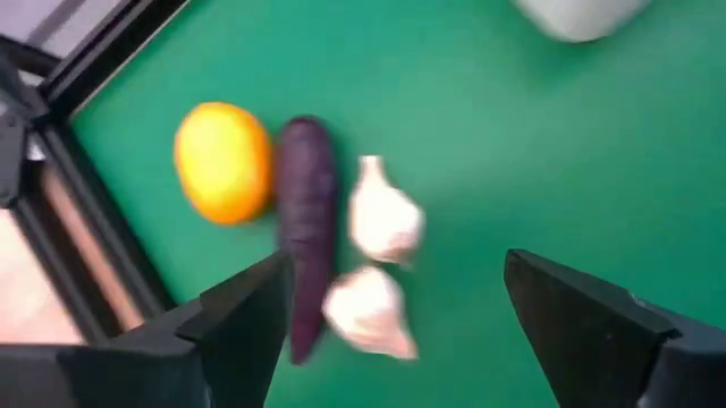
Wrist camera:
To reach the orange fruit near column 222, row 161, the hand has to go left.
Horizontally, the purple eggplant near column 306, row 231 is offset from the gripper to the left.
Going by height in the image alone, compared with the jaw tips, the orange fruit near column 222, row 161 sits higher.
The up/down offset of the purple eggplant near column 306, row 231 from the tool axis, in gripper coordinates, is 3.4 cm down.
